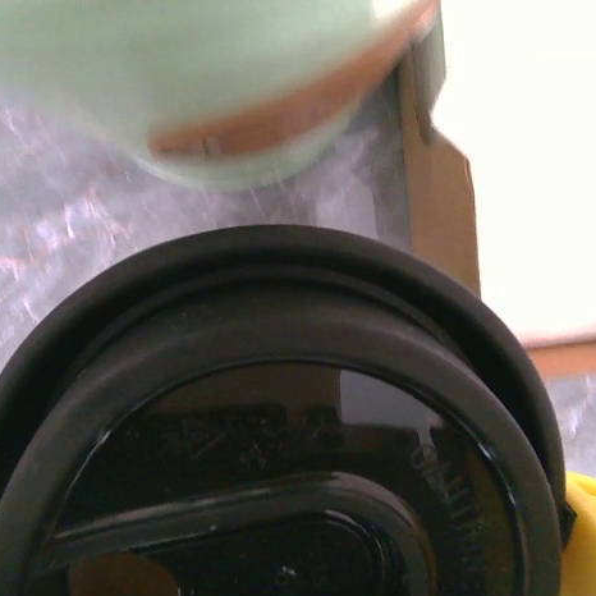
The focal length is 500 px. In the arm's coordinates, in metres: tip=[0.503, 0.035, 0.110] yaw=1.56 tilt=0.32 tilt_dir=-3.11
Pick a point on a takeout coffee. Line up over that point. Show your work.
Takeout coffee: pixel (267, 423)
Where the gripper would land: (287, 490)
Gap right in the image ~ -0.002 m
Gap up in the image ~ 0.026 m
Image right, in the arm's axes = (cos(yaw), sin(yaw)) = (cos(1.56), sin(1.56)) = (0.011, 1.000)
Image up, in the arm's axes = (-sin(yaw), cos(yaw)) = (-1.000, 0.011)
Move = gap right * image right + gap up * image up = -0.002 * (0.011, 1.000) + 0.026 * (-1.000, 0.011) = (-0.026, -0.002) m
New position = tip + move = (0.503, 0.035) + (-0.026, -0.002) = (0.477, 0.033) m
Length of the move = sqrt((-0.026)**2 + (-0.002)**2) = 0.026 m
Lined up already (within 0.02 m)? 0.026 >= 0.02, so no
